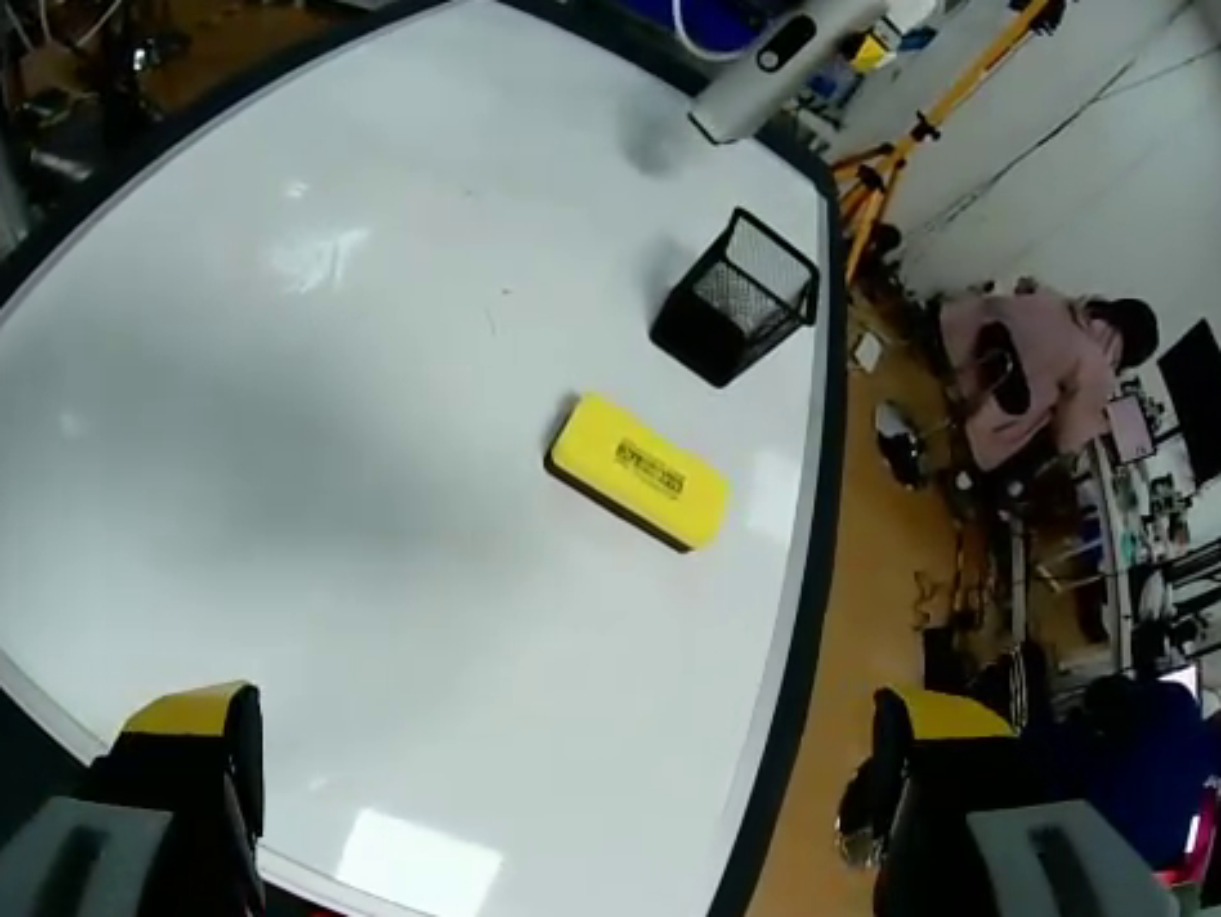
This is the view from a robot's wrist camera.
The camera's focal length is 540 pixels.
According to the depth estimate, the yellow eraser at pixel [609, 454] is thirty-one centimetres from the camera.
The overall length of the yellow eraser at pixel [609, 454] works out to eleven centimetres.
